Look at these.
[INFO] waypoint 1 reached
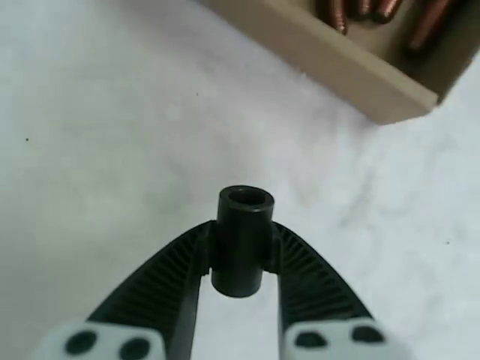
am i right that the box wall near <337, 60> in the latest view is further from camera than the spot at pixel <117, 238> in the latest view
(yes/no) no
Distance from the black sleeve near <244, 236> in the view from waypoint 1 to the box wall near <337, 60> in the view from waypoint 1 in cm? 7
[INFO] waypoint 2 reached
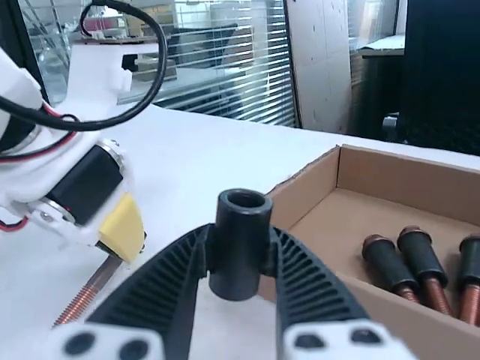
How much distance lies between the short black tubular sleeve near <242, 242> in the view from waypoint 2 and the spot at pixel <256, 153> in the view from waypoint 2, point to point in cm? 32
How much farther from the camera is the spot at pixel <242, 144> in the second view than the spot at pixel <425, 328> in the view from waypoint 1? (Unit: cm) 30
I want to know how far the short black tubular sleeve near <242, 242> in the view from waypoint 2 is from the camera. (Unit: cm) 11
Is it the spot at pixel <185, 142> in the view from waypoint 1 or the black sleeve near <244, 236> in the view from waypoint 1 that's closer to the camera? black sleeve near <244, 236> in the view from waypoint 1
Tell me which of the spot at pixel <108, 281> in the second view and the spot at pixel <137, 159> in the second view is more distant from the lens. spot at pixel <137, 159> in the second view
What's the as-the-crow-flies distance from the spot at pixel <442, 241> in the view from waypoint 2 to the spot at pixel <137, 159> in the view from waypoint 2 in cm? 35
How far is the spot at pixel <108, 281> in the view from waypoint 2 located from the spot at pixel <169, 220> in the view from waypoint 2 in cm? 8
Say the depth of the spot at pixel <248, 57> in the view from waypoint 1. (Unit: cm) 15
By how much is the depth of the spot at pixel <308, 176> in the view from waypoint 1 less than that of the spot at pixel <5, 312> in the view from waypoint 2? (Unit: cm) 6
